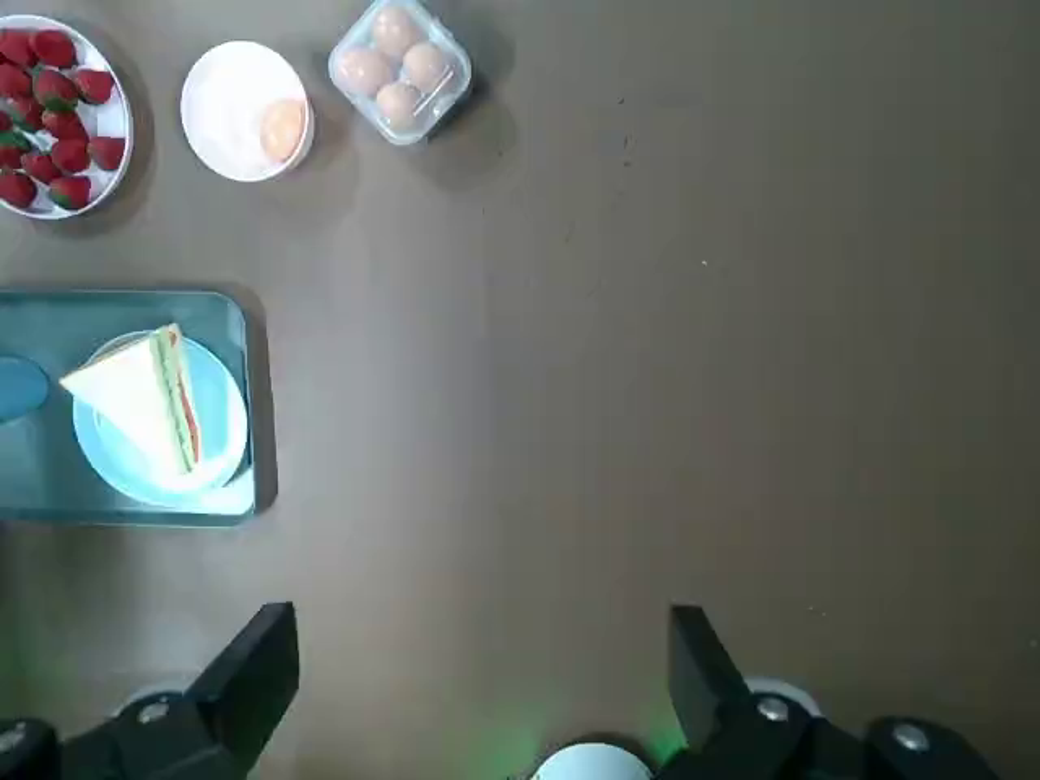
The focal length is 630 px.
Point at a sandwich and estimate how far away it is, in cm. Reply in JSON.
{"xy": [135, 382], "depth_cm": 58.9}
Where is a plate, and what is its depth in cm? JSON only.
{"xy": [114, 117], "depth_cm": 60.4}
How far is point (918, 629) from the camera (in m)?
0.655
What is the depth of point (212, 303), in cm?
63.3
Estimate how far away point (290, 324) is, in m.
0.636
